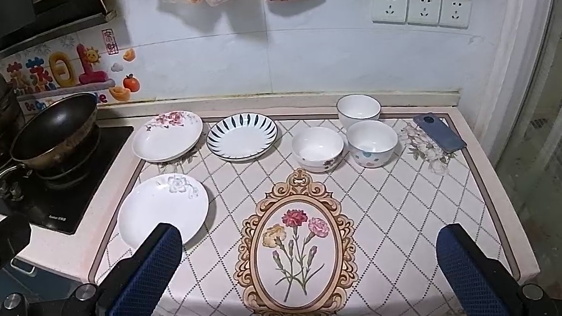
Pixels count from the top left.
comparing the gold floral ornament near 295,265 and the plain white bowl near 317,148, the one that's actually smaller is the plain white bowl.
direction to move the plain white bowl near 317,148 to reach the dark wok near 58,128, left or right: left
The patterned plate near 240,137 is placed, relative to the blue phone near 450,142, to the left in this shot.
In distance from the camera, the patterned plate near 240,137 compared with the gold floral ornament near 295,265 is farther.
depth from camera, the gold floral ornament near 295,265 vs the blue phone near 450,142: closer
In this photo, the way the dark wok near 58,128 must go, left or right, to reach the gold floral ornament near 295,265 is right.
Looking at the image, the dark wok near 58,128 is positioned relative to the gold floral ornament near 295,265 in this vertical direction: up.
